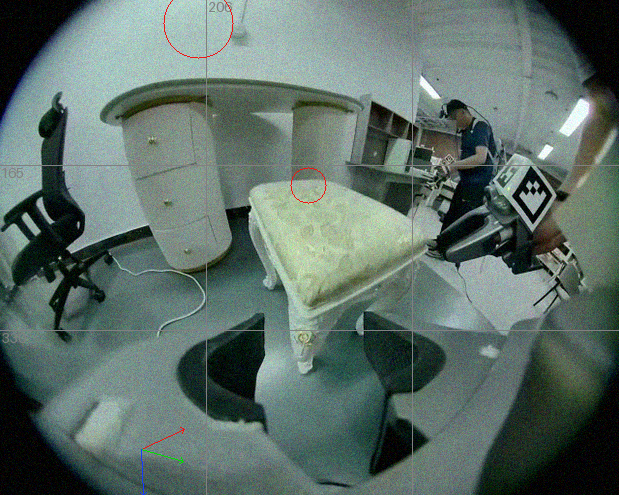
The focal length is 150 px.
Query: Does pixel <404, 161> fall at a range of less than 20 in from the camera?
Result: No.
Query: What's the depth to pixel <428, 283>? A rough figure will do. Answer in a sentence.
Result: In camera coordinates, pixel <428, 283> has a depth of 27 in.
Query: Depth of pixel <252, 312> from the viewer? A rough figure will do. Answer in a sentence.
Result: The depth of pixel <252, 312> is 20 in.
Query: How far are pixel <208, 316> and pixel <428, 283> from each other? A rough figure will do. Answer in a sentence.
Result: Between pixel <208, 316> and pixel <428, 283>, the distance is 42 in.
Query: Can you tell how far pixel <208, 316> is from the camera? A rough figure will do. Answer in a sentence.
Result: The estimated depth of pixel <208, 316> from the camera is 18 in.
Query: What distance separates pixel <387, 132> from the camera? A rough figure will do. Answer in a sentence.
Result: Seen from the camera, pixel <387, 132> lies at a depth of 42 in.
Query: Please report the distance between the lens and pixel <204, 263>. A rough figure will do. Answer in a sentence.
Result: The scene depth at pixel <204, 263> is 24 in.
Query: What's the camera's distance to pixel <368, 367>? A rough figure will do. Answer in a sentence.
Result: Looking through the camera, pixel <368, 367> is about 15 in away.
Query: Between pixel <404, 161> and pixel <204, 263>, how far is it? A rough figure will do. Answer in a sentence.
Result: The 3D distance between pixel <204, 263> and pixel <404, 161> comes to 72 in.
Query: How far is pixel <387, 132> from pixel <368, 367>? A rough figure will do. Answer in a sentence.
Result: The segment joining pixel <387, 132> and pixel <368, 367> has a length of 67 in.
